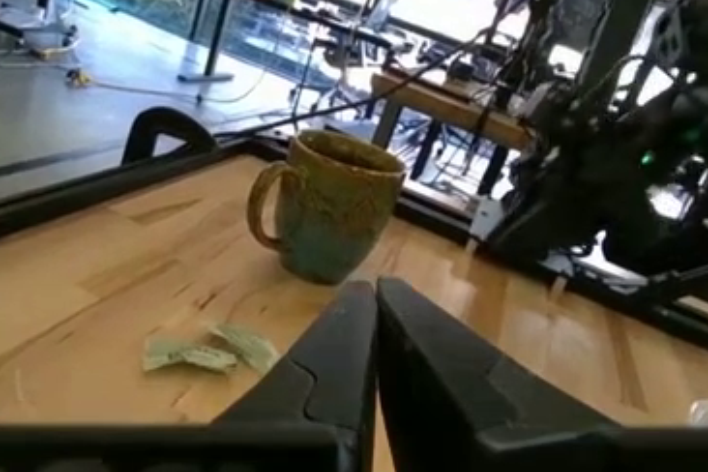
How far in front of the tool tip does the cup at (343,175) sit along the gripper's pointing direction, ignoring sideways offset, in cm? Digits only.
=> 37.3
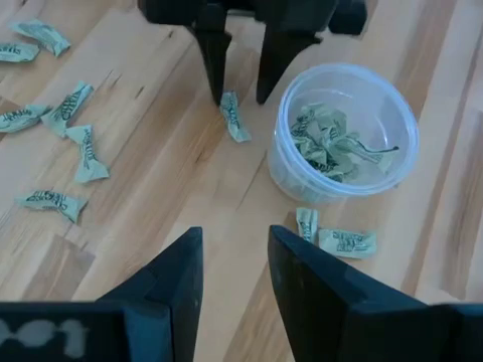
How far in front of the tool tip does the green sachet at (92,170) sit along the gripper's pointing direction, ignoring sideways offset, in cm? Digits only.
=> 17.5
